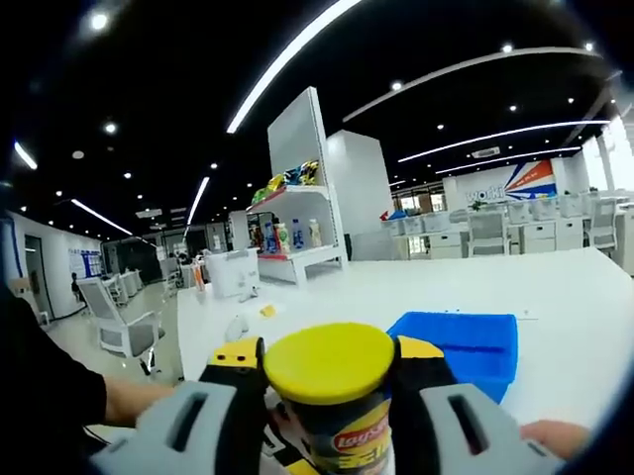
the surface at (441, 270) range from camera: 0.8 m
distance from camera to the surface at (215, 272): 1.0 m
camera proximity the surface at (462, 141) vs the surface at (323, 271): the surface at (323, 271)
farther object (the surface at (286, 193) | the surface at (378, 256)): the surface at (378, 256)
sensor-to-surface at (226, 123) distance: 2.6 m
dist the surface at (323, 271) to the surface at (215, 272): 0.7 m
